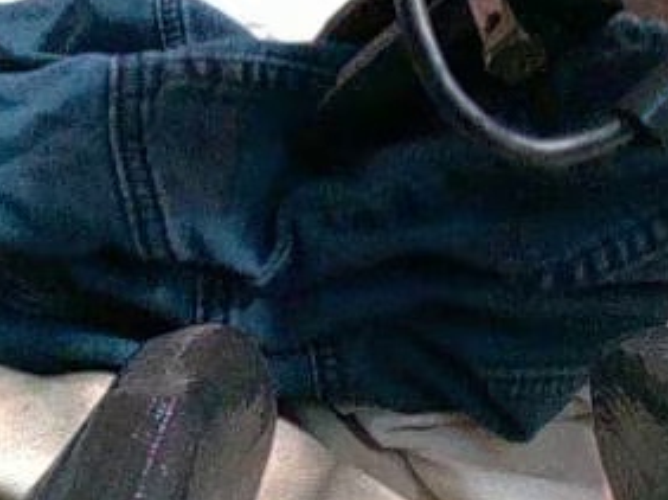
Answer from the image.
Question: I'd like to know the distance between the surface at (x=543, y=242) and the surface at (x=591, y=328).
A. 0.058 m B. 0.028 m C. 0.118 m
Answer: B. 0.028 m

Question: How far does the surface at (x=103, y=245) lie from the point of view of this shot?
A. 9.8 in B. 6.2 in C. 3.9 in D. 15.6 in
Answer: A. 9.8 in

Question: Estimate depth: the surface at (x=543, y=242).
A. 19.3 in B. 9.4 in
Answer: B. 9.4 in

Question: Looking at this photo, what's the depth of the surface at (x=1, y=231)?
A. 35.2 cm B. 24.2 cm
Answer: B. 24.2 cm

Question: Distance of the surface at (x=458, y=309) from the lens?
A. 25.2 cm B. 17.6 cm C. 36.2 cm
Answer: A. 25.2 cm

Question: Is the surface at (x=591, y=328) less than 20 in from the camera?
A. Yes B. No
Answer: A. Yes

